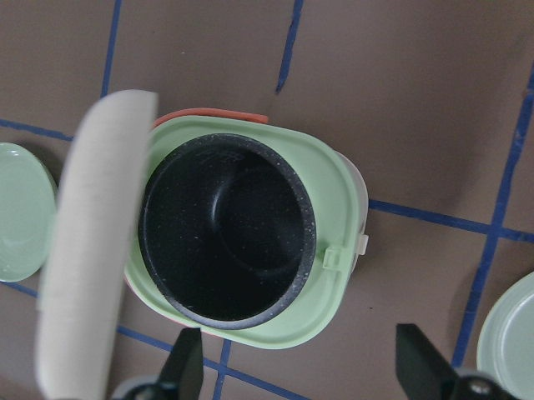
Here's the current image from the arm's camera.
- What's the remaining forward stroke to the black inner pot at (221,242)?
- 23.2 cm.
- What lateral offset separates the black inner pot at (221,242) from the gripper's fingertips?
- Left by 6.1 cm.
